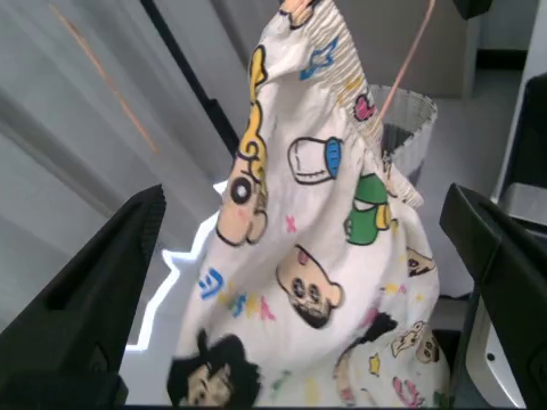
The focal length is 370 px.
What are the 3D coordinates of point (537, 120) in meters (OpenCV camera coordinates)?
(0.352, -0.113, 0.495)

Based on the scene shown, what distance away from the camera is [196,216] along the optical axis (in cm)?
143.8

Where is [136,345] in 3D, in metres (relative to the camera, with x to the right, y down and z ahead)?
(-0.495, 0.508, 1.340)

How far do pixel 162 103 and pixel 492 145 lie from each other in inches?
48.34

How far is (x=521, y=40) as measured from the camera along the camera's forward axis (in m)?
1.529

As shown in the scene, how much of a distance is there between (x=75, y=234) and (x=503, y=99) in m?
1.687

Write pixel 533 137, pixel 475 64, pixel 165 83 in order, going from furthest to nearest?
1. pixel 475 64
2. pixel 165 83
3. pixel 533 137

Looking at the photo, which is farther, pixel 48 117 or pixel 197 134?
pixel 197 134

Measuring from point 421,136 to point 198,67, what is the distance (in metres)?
0.787

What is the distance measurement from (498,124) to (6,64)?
5.369 ft

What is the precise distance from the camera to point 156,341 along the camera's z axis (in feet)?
4.399

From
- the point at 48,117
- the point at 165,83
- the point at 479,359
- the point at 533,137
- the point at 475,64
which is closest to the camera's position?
the point at 479,359

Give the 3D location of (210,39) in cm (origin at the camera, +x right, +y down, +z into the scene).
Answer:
(-22.3, -58.6, 131.9)

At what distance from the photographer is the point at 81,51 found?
97.8 centimetres

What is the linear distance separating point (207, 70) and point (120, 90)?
368 mm

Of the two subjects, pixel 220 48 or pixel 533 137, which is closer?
pixel 533 137

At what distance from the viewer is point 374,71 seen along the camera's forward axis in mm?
1707

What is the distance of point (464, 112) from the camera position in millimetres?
1556

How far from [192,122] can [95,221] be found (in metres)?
0.479

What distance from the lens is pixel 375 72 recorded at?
170.9 centimetres

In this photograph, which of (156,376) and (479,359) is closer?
(479,359)

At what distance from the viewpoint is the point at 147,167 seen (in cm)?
122.9

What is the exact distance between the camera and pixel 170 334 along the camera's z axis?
134.8cm
